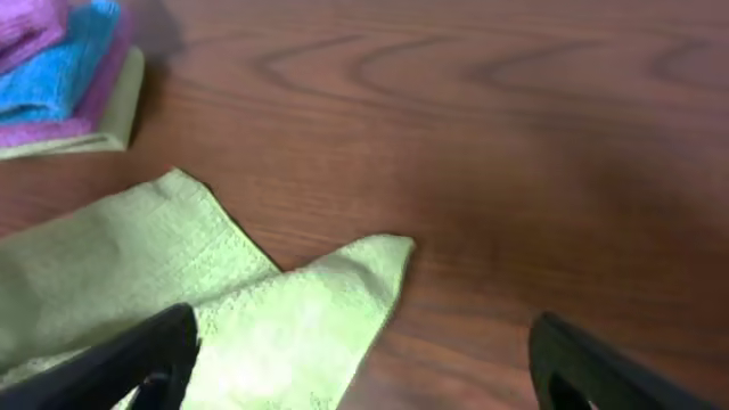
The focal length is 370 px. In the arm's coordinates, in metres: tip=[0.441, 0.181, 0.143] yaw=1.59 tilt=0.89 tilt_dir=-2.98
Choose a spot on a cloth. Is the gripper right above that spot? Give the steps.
Cloth: at (171, 284)
Spot straight below the gripper: (401, 363)
Offset right in the picture ≈ -0.163 m
Offset up in the picture ≈ 0.052 m
Picture right, in the arm's axes = (cos(yaw), sin(yaw)) = (cos(1.59), sin(1.59)) = (-0.019, 1.000)
Picture up, in the arm's axes = (-sin(yaw), cos(yaw)) = (-1.000, -0.019)
Move = offset right × picture right + offset up × picture up = -0.163 × (-0.019, 1.000) + 0.052 × (-1.000, -0.019) = (-0.049, -0.164) m
Target = tip + move = (0.441, 0.181) + (-0.049, -0.164) = (0.392, 0.017) m
Length of the move = √((-0.049)² + (-0.164)²) = 0.171 m
Lined up (within 0.02 m)? 0.171 ≥ 0.02, so no
